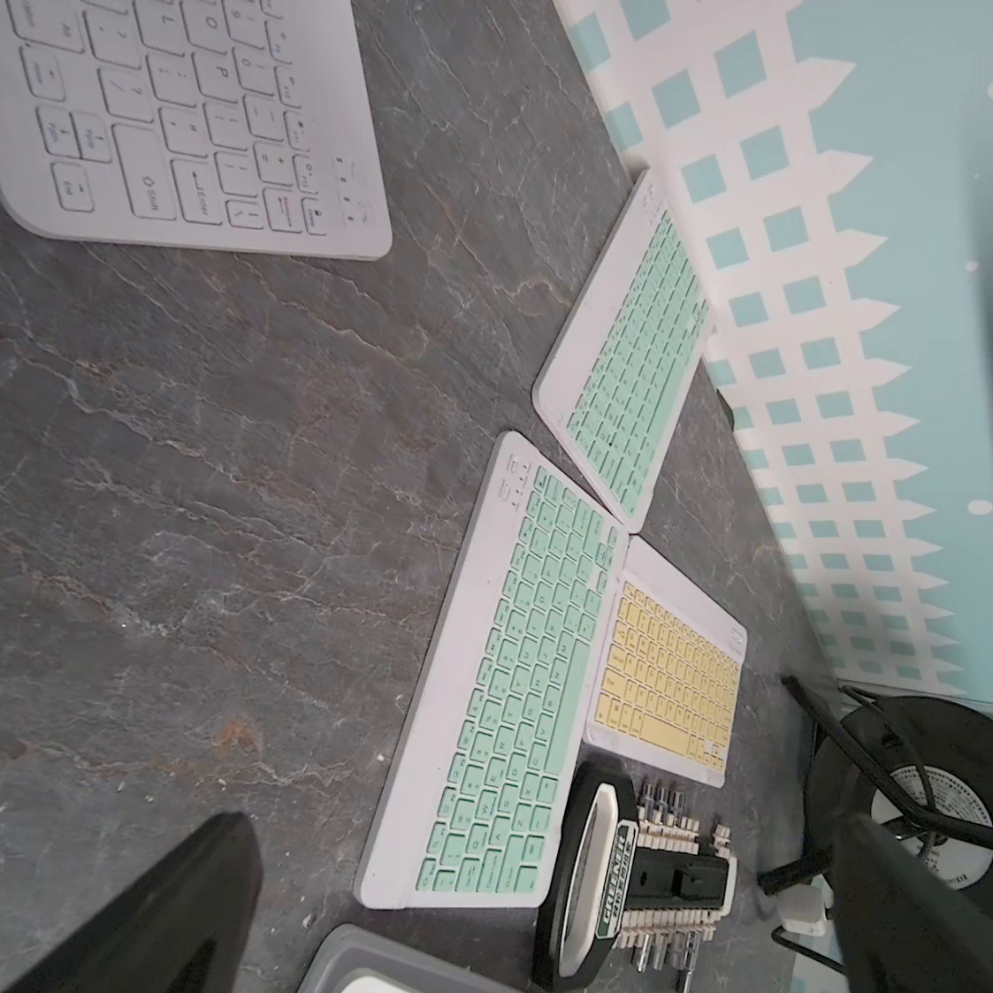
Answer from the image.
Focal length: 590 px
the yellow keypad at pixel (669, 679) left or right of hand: right
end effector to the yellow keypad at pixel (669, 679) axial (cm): 33
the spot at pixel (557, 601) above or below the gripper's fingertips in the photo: above
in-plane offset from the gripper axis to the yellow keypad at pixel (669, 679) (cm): right: 11, then down: 25
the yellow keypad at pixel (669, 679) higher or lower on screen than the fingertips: higher
